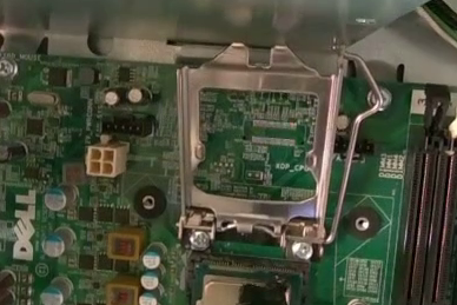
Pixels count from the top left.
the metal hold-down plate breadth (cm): 4.7
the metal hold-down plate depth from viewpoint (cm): 16.1
